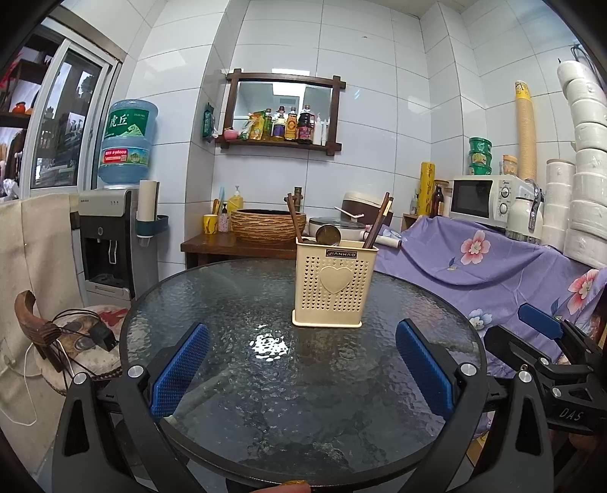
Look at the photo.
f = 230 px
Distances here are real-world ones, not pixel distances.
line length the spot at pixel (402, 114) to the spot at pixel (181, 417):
184.6 cm
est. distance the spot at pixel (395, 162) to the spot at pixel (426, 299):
116.3 cm
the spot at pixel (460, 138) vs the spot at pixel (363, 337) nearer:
the spot at pixel (363, 337)
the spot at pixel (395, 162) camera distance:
141.5 cm
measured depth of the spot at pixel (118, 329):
43.2 cm
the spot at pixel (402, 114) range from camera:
132.7 cm
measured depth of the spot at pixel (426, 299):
57.9 cm
